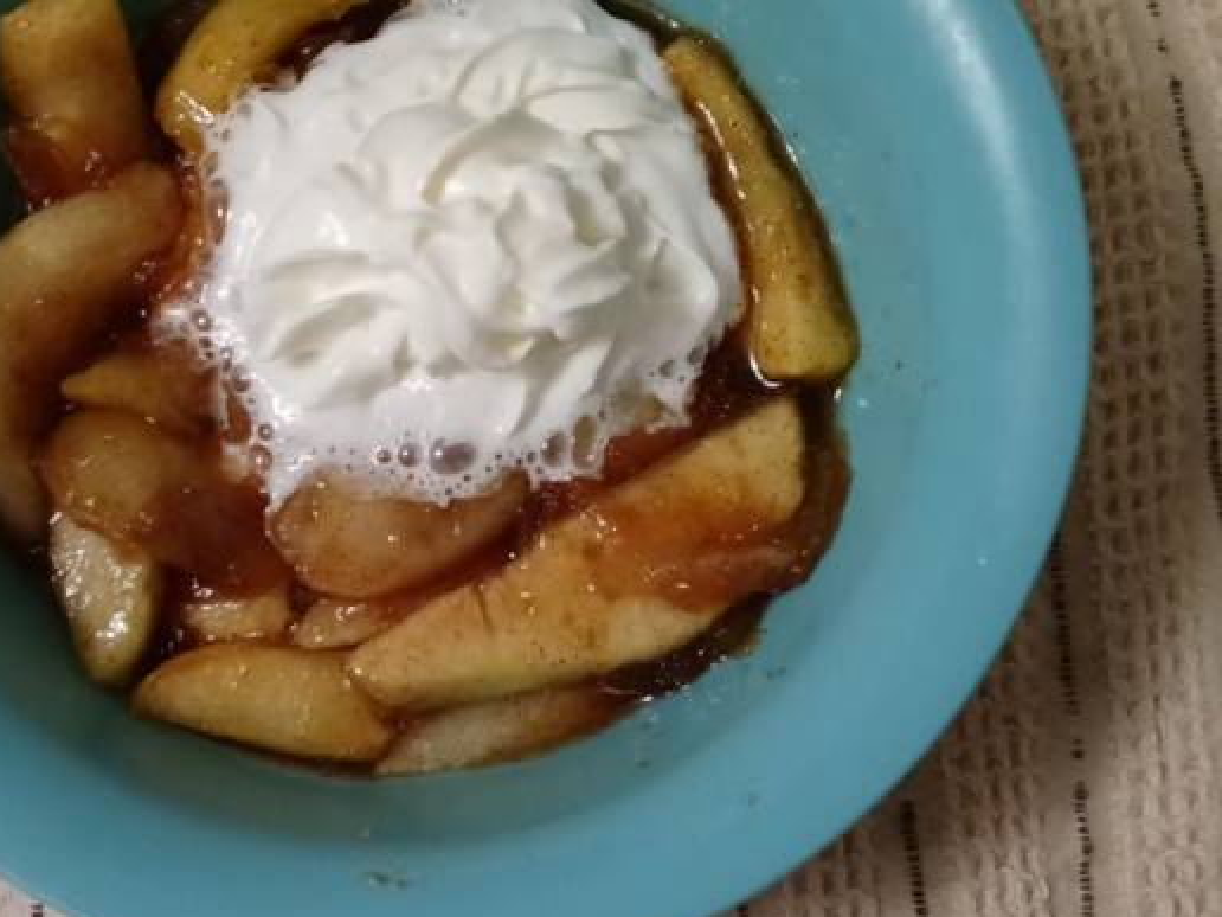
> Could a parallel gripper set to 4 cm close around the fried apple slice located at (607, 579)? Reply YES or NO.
YES
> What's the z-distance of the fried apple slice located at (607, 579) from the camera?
Close to 27.3 cm.
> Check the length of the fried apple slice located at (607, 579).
It's 5.3 cm long.
